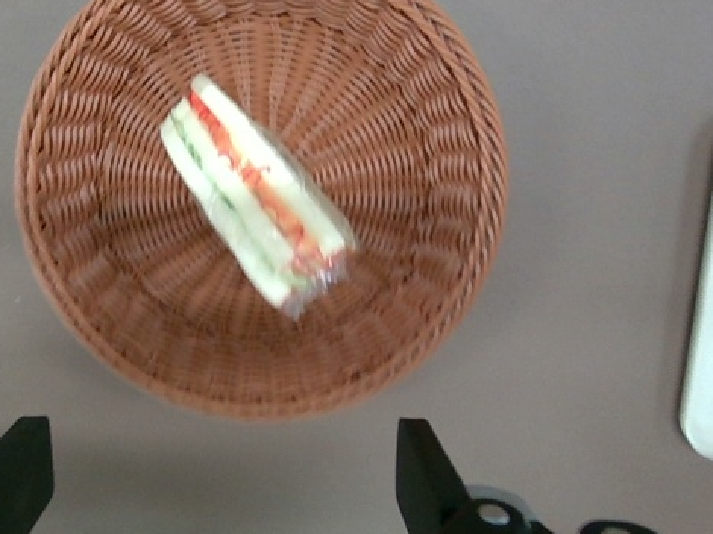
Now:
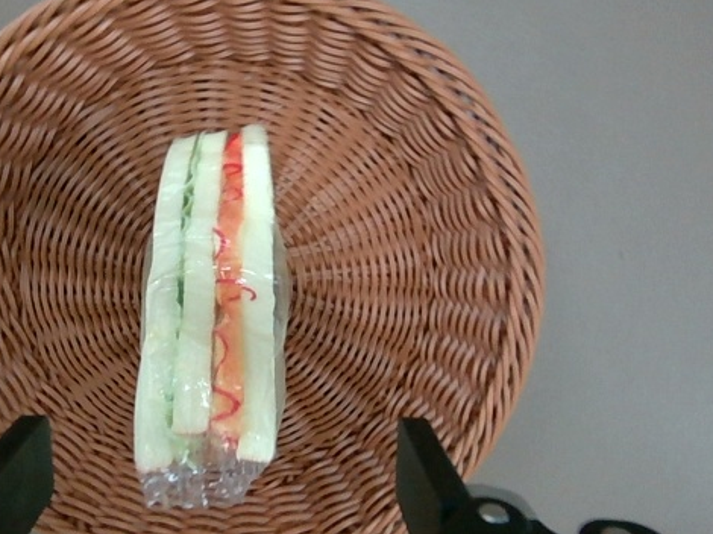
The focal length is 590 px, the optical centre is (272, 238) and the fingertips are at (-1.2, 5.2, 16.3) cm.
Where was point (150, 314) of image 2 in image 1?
[220, 226]
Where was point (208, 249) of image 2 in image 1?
[224, 167]
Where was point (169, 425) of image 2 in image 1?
[272, 270]
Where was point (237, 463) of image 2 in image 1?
[325, 259]
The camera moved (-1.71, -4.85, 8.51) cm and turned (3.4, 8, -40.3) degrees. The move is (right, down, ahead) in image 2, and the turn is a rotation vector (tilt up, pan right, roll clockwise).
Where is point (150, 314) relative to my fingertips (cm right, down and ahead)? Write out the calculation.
Match in image 1: (220, 226)
Lens distortion: small
Without the rotation = (220, 226) rotated by (-3.4, -8, 40.3) degrees = (151, 199)
Disparity in y = 199 - 314 = -115 px
Pixels from centre = 199 - 238 = -39 px
Depth = (focal length * move down - pixels from centre * move ahead) / disparity = (590 * (-4.85) - (-39) * 8.51) / (-115) = (-2861.5 - (-331.89)) / (-115) = -2529.61 / (-115) = 22.0 cm
Right of the camera = (x - centre x) * depth / focal length = (150 - 272) * 22.0 / 590 = -4.5 cm
Down from the camera = (y - centre y) * depth / focal length = (314 - 238) * 22.0 / 590 = 2.8 cm
Offset = (right, down, depth) - fingertips = (-4.5, 2.8, 22.0) - (-1.2, 5.2, 16.3) = (-3.3, -2.4, 5.7) cm
Between the fingers? no
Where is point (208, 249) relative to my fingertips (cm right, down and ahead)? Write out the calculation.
Match in image 1: (224, 167)
Lens distortion: small
Without the rotation = (224, 167) rotated by (-3.4, -8, 40.3) degrees = (193, 157)
Disparity in y = 157 - 249 = -92 px
Pixels from centre = 157 - 238 = -81 px
Depth = (focal length * move down - pixels from centre * move ahead) / disparity = (590 * (-4.85) - (-81) * 8.51) / (-92) = (-2861.5 - (-689.31)) / (-92) = -2172.19 / (-92) = 23.6 cm
Right of the camera = (x - centre x) * depth / focal length = (208 - 272) * 23.6 / 590 = -2.6 cm
Down from the camera = (y - centre y) * depth / focal length = (249 - 238) * 23.6 / 590 = 0.4 cm
Offset = (right, down, depth) - fingertips = (-2.6, 0.4, 23.6) - (-1.2, 5.2, 16.3) = (-1.4, -4.8, 7.3) cm
Between the fingers? no
